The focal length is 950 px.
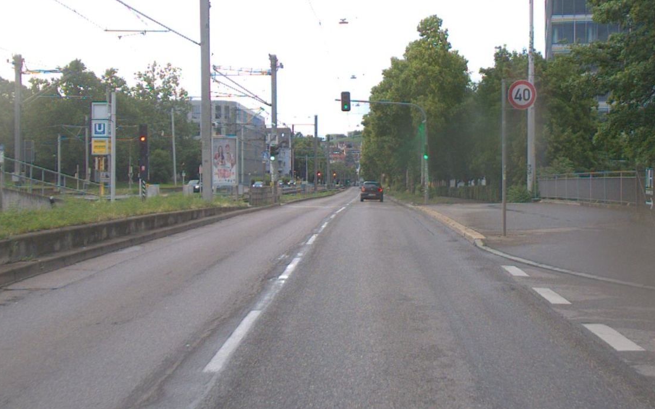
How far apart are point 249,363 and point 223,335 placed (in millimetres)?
1390

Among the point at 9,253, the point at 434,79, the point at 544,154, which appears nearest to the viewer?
the point at 9,253

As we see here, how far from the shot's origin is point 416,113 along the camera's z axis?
190 feet

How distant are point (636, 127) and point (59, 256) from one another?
1761cm

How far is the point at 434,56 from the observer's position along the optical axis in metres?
59.5

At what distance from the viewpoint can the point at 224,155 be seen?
38.0 meters

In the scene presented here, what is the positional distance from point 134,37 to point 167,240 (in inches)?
555

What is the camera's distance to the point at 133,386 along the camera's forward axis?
6.95m

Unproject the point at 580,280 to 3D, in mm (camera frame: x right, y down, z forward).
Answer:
(3711, 1066, 13844)

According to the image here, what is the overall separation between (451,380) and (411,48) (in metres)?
66.9

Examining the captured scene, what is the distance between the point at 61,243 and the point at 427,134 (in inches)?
1562

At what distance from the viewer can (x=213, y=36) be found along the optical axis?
1300 inches

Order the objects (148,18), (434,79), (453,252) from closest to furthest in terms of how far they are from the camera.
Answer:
1. (453,252)
2. (148,18)
3. (434,79)

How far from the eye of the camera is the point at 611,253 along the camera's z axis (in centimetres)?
1674

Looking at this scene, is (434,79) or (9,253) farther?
(434,79)

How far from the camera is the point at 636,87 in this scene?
83.8 feet

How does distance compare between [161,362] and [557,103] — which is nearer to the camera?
[161,362]

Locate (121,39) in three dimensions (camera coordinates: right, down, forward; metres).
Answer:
(-6.98, -5.33, 32.74)

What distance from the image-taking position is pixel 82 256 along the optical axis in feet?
49.9

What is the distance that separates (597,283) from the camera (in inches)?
524

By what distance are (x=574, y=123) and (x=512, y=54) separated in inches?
295

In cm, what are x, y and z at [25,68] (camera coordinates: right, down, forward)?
(-1724, -743, 5561)

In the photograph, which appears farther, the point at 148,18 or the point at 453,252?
the point at 148,18
